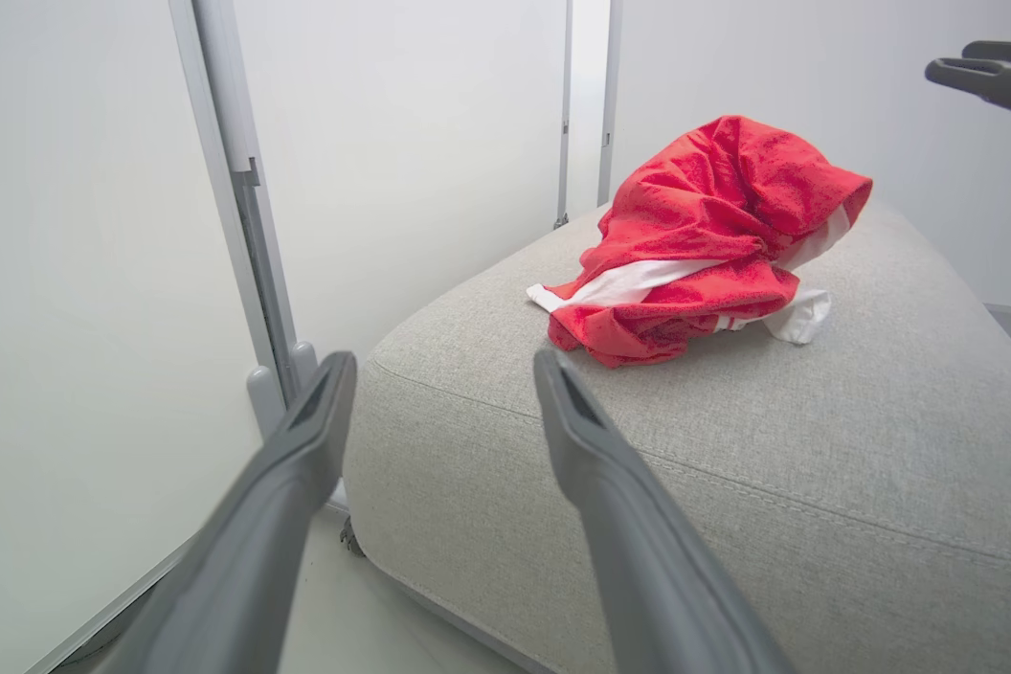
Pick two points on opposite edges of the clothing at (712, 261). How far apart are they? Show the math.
Actual span ≈ 17.8 cm
Endpoints: (624, 183), (803, 343)
Span in pixels = √((803 - 624)² + (343 - 183)²) = 240 px
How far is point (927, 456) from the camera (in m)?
0.25
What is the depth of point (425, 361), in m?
0.41
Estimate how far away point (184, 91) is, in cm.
47.9
